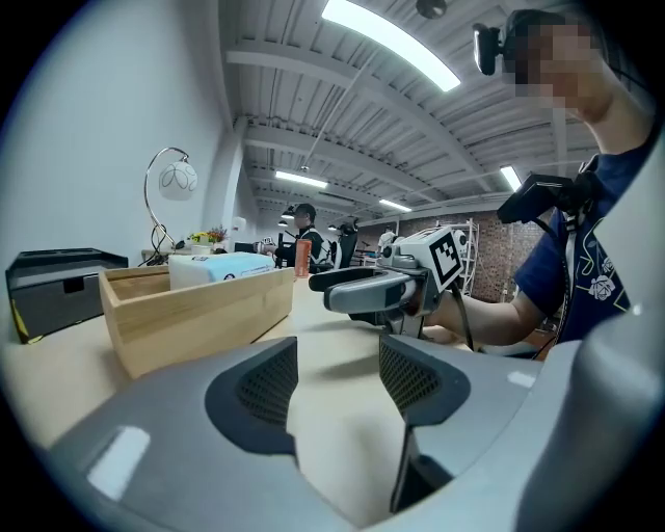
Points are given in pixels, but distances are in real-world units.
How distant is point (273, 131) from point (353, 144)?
65.79 inches

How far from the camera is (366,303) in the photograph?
125mm

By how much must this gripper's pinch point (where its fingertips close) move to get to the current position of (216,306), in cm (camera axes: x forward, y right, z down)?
(0.3, -10.7, -1.8)

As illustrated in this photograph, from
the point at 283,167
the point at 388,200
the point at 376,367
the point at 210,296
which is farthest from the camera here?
the point at 388,200

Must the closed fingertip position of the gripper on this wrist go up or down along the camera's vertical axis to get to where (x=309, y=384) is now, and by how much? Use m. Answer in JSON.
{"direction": "down", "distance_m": 0.060}

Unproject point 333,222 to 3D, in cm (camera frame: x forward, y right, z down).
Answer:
(507.8, -3.5, -136.4)

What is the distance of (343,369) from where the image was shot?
5.90 inches

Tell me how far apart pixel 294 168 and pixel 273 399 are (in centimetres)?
500.1

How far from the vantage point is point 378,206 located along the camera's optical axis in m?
5.103

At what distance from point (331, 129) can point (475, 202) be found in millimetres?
4499

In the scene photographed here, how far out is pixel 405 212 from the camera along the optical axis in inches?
198.26

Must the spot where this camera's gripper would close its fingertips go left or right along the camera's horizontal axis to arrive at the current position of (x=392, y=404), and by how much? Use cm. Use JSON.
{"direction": "right", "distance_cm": 4.2}

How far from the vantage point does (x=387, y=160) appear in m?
3.259

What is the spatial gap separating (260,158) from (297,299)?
15.346 feet

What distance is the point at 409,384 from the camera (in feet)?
0.201

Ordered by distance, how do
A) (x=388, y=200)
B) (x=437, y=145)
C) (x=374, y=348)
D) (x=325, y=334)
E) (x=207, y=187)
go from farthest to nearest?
1. (x=388, y=200)
2. (x=437, y=145)
3. (x=207, y=187)
4. (x=325, y=334)
5. (x=374, y=348)

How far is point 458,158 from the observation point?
2.172 meters

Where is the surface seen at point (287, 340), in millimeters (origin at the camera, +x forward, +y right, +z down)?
(88, -28, 46)

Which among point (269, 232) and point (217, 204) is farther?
point (269, 232)

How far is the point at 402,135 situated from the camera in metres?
2.316

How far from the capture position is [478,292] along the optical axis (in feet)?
10.893

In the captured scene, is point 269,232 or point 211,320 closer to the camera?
point 211,320

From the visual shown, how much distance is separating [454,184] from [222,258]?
526.6 cm

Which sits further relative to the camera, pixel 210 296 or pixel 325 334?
pixel 325 334

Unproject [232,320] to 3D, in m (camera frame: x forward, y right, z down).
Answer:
(0.132, -0.099, 0.055)

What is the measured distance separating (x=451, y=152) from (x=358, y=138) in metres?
1.793

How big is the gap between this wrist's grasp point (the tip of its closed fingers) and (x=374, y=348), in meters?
0.110
